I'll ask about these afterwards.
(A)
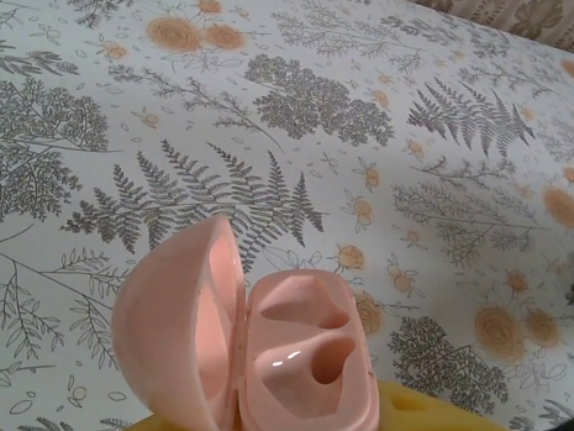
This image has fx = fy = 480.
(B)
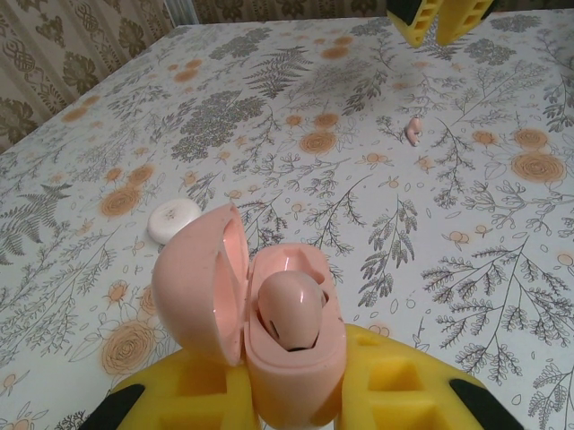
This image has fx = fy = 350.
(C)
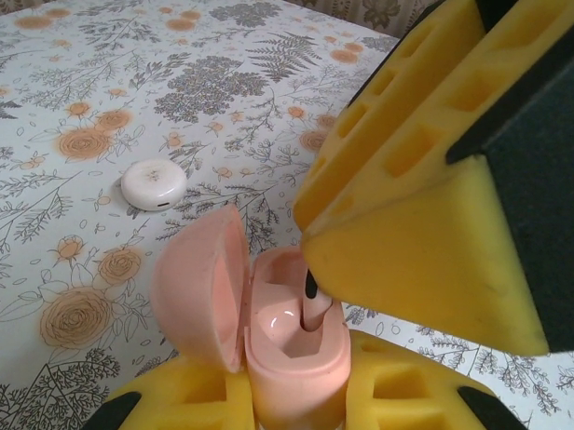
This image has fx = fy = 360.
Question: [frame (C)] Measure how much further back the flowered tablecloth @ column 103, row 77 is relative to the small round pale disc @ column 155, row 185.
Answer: 12.7 centimeters.

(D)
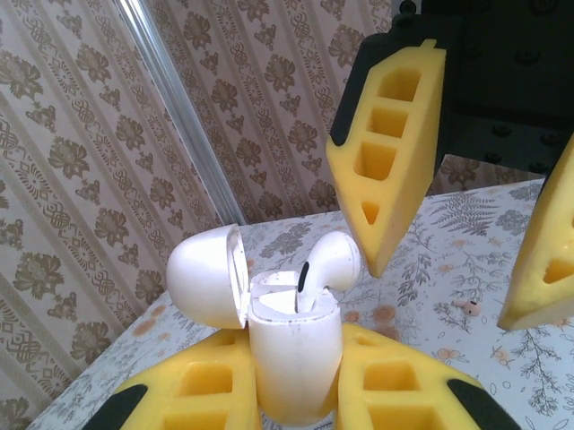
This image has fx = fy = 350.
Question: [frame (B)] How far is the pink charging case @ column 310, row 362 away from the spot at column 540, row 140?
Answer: 35.4 centimeters.

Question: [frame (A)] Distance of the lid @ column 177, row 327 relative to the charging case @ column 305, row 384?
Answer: 2.4 centimeters.

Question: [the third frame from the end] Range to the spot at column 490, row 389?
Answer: 19.4 centimeters.

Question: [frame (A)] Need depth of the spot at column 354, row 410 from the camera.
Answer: 6.4 centimeters.

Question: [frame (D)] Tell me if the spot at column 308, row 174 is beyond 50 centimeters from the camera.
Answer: Yes.

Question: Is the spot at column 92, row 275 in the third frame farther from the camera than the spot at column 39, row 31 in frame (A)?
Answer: No.

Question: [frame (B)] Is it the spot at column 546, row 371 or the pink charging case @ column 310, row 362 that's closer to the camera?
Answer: The pink charging case @ column 310, row 362.

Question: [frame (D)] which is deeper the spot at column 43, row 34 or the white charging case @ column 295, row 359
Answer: The spot at column 43, row 34.

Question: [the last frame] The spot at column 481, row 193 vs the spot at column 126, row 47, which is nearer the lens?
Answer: The spot at column 481, row 193.

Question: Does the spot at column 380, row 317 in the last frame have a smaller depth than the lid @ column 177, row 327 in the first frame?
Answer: No.

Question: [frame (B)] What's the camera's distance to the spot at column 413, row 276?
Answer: 25.0 centimeters.

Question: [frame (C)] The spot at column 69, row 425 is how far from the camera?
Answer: 18.5 centimeters.

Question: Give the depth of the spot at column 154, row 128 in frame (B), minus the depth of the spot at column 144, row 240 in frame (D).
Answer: -22.2 centimeters.

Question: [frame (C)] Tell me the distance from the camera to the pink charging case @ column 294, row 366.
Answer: 6.2 centimeters.

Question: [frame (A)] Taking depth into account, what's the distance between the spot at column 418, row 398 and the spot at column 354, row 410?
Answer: 2.0 centimeters.

